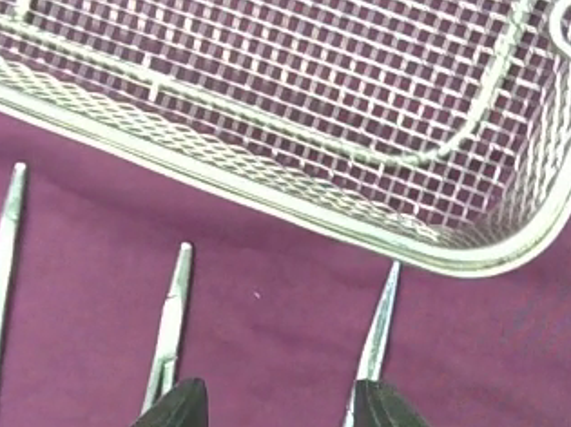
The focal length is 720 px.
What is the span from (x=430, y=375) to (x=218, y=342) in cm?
7.6

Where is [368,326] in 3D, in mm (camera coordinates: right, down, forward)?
(29, 39, 243)

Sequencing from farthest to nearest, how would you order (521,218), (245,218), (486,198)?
1. (245,218)
2. (486,198)
3. (521,218)

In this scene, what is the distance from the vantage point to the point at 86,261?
10.19 inches

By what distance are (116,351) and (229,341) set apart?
43 millimetres

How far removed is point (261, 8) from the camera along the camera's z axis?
0.24 meters

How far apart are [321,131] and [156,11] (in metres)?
0.07

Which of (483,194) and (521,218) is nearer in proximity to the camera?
(521,218)

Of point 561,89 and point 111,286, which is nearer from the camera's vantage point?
point 561,89

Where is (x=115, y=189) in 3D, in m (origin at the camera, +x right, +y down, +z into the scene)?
(-0.059, -0.008, 0.253)

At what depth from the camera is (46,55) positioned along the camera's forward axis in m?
0.25

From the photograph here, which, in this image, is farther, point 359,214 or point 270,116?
point 270,116

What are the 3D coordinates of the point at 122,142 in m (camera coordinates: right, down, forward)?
(-0.040, -0.017, 0.181)

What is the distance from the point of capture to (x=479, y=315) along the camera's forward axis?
236 millimetres

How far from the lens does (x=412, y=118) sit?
23.4 cm

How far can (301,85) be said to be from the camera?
24.0 centimetres

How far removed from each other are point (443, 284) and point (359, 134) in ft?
0.19

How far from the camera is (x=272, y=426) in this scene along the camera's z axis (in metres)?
0.25

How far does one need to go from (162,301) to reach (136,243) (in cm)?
2.2

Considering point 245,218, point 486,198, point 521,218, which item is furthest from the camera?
point 245,218

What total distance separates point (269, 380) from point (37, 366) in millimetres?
89

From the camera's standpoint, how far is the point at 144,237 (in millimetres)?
254

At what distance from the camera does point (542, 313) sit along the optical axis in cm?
23.2
